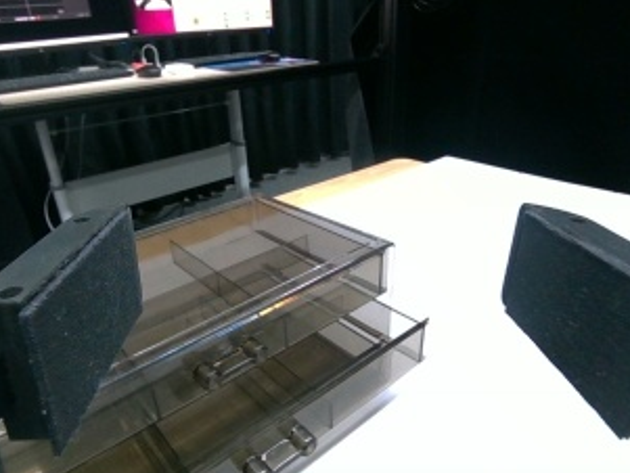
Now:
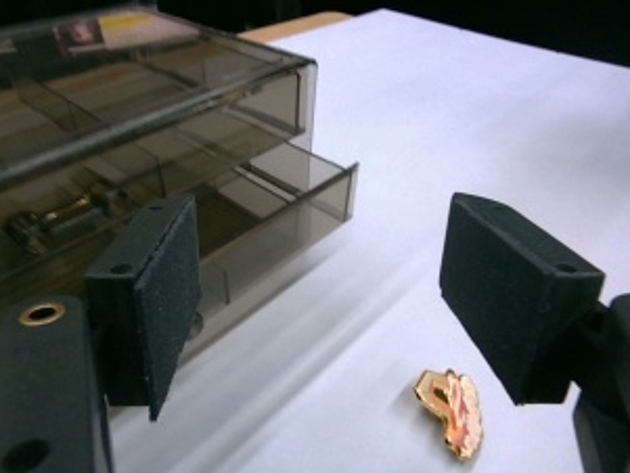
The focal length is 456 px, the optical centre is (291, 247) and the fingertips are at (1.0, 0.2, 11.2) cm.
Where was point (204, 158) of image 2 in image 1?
[311, 309]
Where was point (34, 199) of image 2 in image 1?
[209, 351]
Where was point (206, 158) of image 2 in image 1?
[313, 308]
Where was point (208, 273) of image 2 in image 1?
[320, 403]
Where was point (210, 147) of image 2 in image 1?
[316, 300]
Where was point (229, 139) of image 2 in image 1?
[329, 293]
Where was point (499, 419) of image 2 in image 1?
out of view
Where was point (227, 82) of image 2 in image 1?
[332, 262]
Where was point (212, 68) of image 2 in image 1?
[316, 242]
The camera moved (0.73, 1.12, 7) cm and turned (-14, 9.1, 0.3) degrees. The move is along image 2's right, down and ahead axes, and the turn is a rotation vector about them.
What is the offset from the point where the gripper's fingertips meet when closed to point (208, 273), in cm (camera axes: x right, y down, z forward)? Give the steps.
Same point in image 1: (320, 403)
Lens distortion: small
Without the rotation = (320, 403) rotated by (14, -9.1, -0.3) degrees = (248, 286)
Shift in x = 248 − 208 = 40 px
Pixels from centre = 248 − 291 = -43 px
Depth = (focal length × move right − pixels from centre × move ahead) / shift = (456 × 0.73 − (-43) × 7) / 40 = (332.88 − (-301)) / 40 = 633.88 / 40 = 15.8 cm
Right of the camera = (x − centre x) × depth / focal length = (208 − 291) × 15.8 / 456 = -2.9 cm
Down from the camera = (y − centre y) × depth / focal length = (273 − 247) × 15.8 / 456 = 0.9 cm
From the fingertips = (right, down, depth) − fingertips = (-2.9, 0.9, 15.8) − (1.0, 0.2, 11.2) = (-3.9, 0.7, 4.6) cm
Between the fingers? no
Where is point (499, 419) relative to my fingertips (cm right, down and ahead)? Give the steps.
Same point in image 1: out of view, so can't triangulate
Estimated depth ≈ 18.1 cm
Right of the camera = (x − centre x) × depth / focal length = (499 − 291) × 18.1 / 456 = 8.3 cm
Down from the camera = (y − centre y) × depth / focal length = (419 − 247) × 18.1 / 456 = 6.8 cm
From the fingertips = (right, down, depth) − fingertips = (8.3, 6.8, 18.1) − (1.0, 0.2, 11.2) = (7.3, 6.6, 6.9) cm
Between the fingers? no
